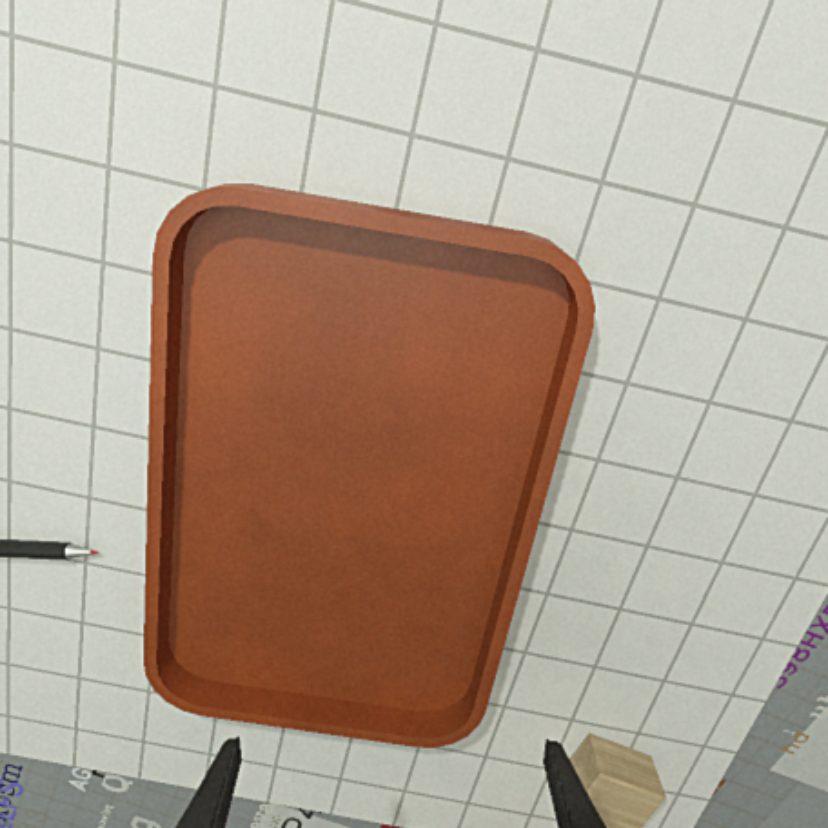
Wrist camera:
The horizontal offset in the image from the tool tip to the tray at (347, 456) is 0.017 metres left.
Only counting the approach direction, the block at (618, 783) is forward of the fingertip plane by 0.098 metres.
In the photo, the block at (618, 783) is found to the right of the gripper.
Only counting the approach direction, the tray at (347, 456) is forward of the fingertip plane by 0.120 metres.
